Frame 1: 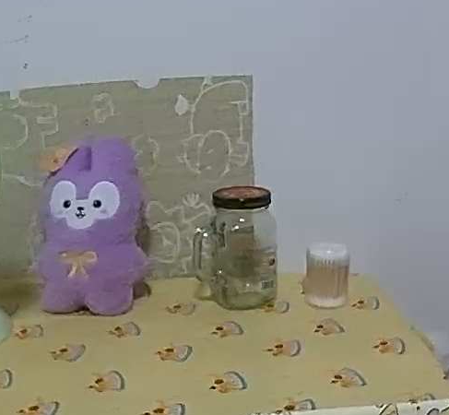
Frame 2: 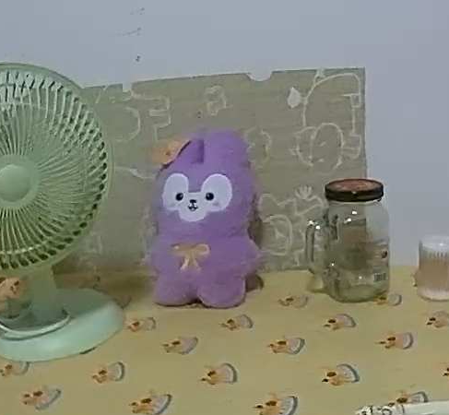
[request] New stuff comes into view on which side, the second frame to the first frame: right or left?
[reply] right
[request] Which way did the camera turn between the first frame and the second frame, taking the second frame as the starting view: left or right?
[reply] right
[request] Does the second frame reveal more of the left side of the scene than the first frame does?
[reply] yes
